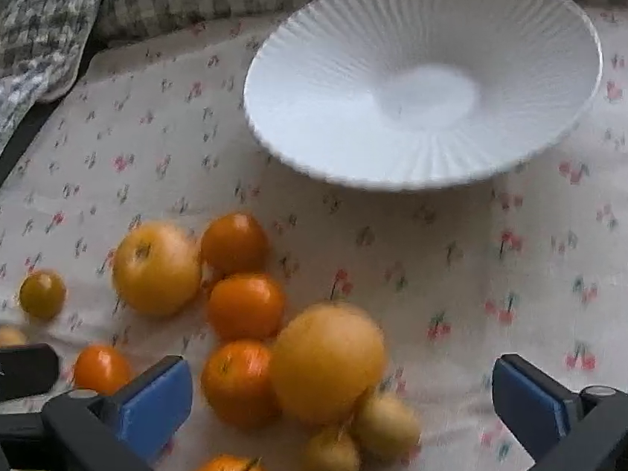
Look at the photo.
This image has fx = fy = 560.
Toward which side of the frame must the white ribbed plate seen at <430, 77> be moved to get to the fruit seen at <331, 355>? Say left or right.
Left.
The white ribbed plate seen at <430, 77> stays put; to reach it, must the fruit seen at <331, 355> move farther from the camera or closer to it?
Farther.
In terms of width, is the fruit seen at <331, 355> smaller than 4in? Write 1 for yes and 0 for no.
1
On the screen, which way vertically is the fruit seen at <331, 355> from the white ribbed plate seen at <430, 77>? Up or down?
Down.
